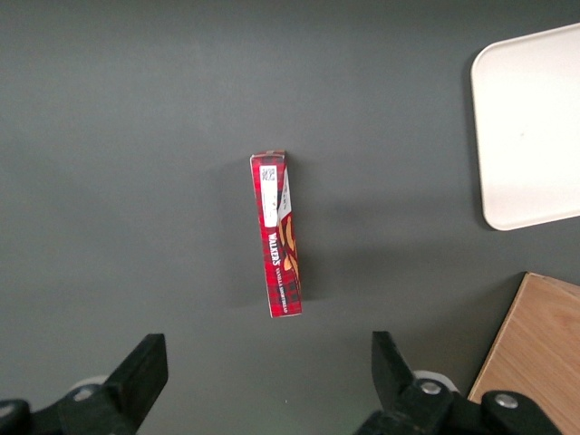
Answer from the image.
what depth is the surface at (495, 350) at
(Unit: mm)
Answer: 565
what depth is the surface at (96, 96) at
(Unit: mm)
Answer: 492
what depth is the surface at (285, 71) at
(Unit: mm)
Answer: 484
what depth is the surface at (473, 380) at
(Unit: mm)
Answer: 603
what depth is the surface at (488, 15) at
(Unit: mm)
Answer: 467
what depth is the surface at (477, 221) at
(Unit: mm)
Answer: 536
